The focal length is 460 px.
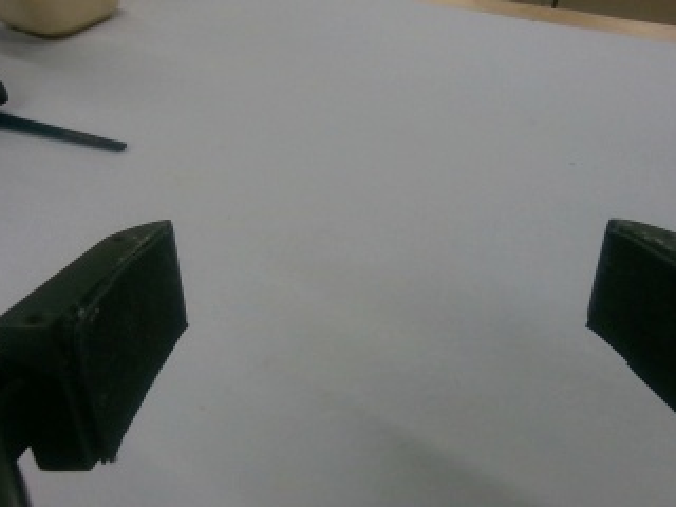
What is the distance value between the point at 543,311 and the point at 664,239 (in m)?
0.098

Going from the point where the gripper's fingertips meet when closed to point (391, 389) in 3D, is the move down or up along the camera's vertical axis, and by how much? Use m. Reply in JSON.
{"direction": "down", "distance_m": 0.039}

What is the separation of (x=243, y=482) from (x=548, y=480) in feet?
0.290

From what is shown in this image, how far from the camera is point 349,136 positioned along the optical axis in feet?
0.857

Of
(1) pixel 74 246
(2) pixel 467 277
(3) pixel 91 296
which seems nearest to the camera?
(3) pixel 91 296

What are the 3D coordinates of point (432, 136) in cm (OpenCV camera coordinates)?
(5.3, -6.6, 25.8)

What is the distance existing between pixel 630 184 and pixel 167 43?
33.5 centimetres

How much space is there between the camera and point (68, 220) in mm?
221

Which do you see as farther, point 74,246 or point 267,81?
point 267,81

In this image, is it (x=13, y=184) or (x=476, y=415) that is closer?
(x=476, y=415)

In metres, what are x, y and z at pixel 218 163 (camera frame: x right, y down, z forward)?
(-0.063, -0.048, 0.248)

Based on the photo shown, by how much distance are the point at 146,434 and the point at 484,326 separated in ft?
0.397

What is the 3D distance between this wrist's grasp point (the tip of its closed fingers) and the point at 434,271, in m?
0.081

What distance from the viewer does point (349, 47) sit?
0.345m

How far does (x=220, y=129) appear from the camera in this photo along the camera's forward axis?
270 millimetres

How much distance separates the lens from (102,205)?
22.7 cm

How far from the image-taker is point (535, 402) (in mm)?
147

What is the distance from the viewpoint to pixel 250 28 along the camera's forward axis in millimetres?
376

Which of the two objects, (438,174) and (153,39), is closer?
(438,174)

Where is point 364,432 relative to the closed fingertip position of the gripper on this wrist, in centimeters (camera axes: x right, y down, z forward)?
(-0.4, 5.0, 3.2)

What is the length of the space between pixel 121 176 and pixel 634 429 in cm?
24.9

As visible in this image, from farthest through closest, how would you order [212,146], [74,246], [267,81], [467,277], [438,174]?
[267,81], [212,146], [438,174], [74,246], [467,277]

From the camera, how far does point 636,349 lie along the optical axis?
81 mm

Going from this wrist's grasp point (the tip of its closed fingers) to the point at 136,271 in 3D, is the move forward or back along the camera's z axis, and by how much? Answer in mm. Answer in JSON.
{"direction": "back", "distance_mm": 34}

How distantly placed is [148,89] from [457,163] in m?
0.210

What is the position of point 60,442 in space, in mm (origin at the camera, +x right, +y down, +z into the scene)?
(-39, 26, 65)

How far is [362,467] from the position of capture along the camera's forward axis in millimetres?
136
